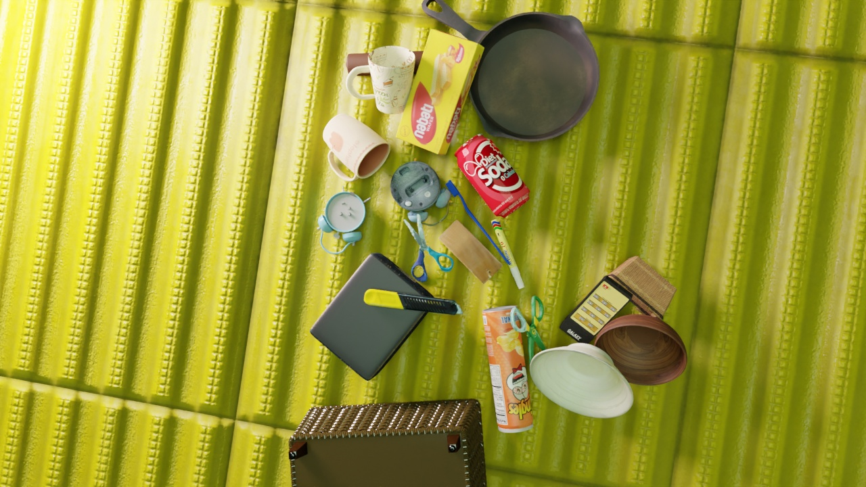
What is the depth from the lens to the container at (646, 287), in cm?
107.0
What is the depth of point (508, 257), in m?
1.110
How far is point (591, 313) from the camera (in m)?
1.060
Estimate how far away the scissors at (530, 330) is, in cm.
108.2
